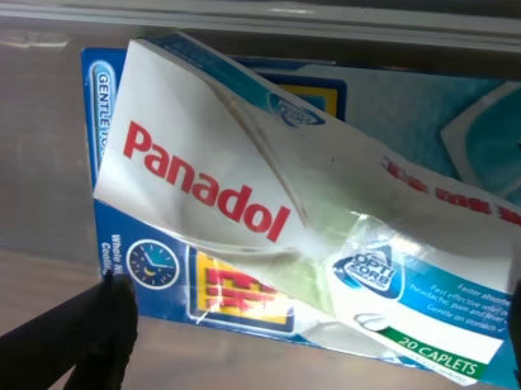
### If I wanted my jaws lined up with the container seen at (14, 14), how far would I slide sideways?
It's 5.1 in to the left.

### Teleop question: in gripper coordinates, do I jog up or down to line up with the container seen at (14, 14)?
Go up.

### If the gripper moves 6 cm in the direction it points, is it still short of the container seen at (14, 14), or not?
yes

